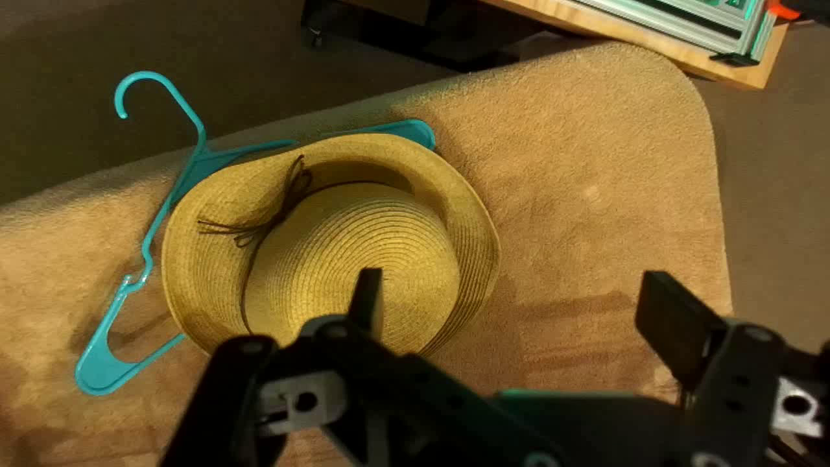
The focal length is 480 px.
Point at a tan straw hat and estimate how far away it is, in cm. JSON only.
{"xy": [332, 208], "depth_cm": 39.0}
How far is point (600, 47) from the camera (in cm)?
52.4
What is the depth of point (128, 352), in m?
0.505
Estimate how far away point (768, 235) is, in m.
1.606
